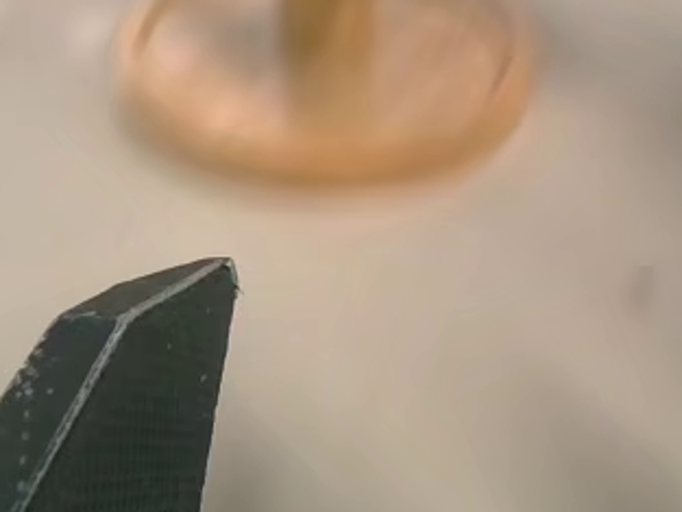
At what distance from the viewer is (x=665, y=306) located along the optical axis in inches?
7.05

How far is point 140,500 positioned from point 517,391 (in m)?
0.10

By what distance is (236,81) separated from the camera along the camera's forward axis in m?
0.24

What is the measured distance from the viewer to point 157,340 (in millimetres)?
82

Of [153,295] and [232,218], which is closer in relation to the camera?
[153,295]

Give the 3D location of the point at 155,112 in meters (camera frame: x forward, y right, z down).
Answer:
(0.233, -0.047, -0.038)

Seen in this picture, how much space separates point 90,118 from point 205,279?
0.515ft

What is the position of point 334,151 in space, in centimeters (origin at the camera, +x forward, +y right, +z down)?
(21.5, -0.1, -2.6)

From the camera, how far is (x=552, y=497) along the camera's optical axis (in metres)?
0.15

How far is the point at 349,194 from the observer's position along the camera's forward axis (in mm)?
215

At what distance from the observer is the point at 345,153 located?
0.21 meters

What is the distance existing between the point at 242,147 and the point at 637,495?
0.408 ft

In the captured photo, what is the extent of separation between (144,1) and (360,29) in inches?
2.56

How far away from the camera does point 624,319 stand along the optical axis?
17.7 centimetres

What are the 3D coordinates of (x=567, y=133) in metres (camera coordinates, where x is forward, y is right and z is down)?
(0.235, 0.063, -0.034)

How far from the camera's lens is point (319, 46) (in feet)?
0.82

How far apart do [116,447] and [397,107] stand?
0.557 ft

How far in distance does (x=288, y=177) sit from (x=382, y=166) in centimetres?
2.3

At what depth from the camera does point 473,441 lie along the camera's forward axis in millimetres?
155
